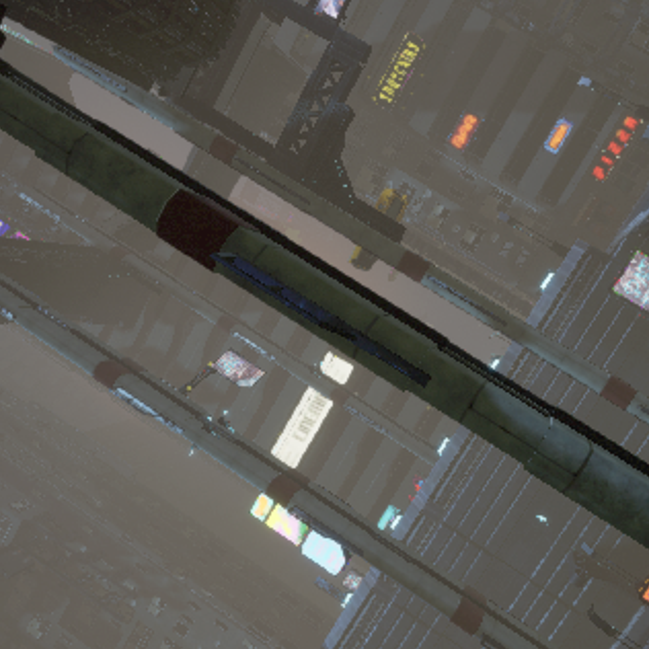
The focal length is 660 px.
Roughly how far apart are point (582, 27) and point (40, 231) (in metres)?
44.9

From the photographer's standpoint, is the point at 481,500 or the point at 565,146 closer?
the point at 481,500

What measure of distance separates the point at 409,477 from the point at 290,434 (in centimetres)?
999

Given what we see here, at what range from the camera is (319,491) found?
28.2 metres

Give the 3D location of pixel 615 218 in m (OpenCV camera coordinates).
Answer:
(21.29, -7.70, 45.49)

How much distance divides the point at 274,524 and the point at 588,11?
42518 millimetres

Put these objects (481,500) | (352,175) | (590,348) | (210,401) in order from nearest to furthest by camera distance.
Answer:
(590,348)
(481,500)
(352,175)
(210,401)

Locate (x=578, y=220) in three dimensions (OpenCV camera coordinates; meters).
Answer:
(18.73, -7.58, 46.16)

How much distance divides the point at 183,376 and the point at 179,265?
925 centimetres

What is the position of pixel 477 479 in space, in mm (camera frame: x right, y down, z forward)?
(9051, 9063, 36944)

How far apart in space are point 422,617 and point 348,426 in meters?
16.9

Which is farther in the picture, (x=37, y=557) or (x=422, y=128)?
(x=37, y=557)

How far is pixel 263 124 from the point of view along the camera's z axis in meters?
50.7

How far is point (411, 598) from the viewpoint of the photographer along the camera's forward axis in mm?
38626

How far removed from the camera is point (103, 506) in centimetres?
6885

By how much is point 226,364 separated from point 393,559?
31.5 metres

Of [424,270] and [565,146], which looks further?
[565,146]

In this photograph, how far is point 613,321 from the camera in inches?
1345

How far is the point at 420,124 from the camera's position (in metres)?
47.0

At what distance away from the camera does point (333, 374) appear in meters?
51.4

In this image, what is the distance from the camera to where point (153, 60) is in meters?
24.0

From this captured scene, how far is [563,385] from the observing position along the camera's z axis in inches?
1382

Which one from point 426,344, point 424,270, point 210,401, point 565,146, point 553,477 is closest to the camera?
point 553,477
